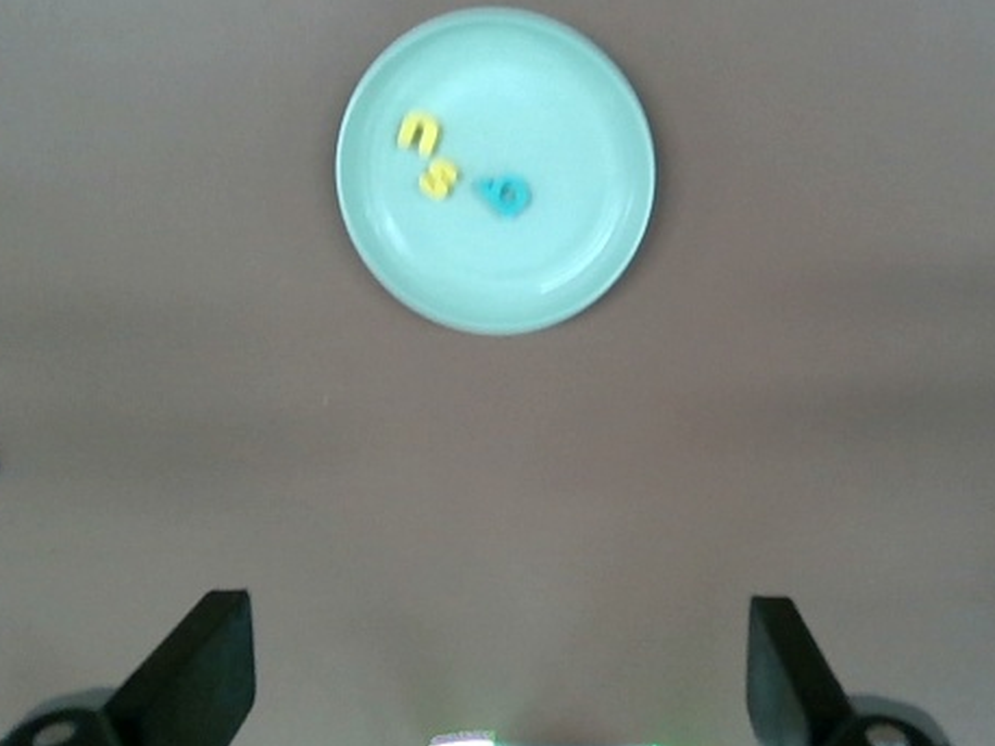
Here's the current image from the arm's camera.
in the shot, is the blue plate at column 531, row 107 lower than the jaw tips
No.
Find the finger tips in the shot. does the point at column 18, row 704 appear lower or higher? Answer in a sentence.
In the shot, the point at column 18, row 704 appears lower than the finger tips.
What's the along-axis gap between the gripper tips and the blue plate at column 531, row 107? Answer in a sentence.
The remaining forward travel before the fingers are even with the blue plate at column 531, row 107 is 15.1 in.
